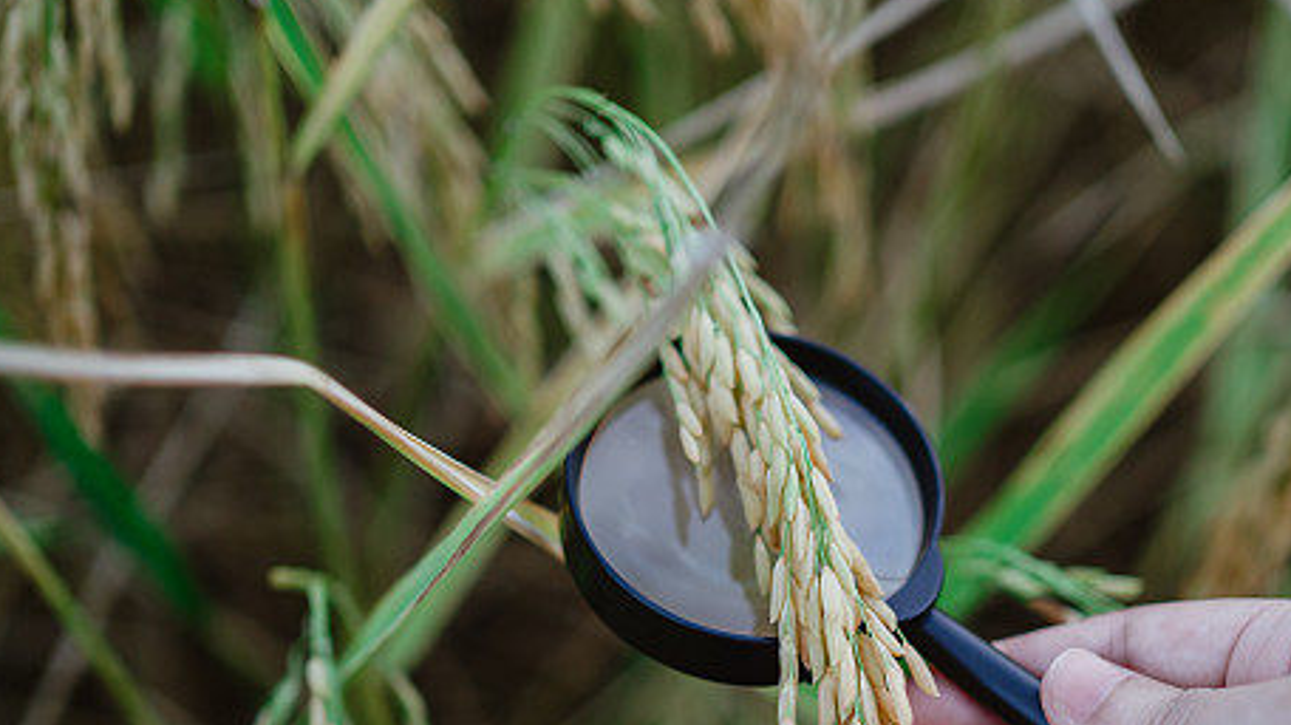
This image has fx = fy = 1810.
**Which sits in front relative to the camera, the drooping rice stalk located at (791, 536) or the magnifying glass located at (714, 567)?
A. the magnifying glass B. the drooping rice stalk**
B.

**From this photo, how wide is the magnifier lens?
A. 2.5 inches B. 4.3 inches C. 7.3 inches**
A.

